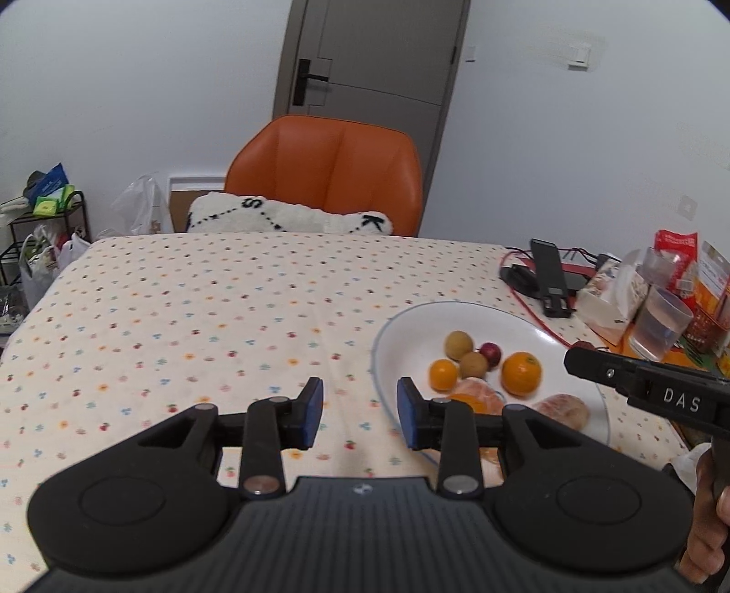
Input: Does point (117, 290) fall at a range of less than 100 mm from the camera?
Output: no
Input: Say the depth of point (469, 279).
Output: The camera is 460 mm from point (469, 279).
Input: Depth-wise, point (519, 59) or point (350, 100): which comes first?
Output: Point (519, 59), by the look of it.
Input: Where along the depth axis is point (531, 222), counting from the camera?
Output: Roughly 1125 mm.
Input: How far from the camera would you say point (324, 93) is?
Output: It's 1389 mm away.
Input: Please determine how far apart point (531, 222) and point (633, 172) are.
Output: It comes to 472 mm.
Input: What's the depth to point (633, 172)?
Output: 684 mm, roughly.
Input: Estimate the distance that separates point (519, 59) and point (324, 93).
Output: Close to 912 mm.
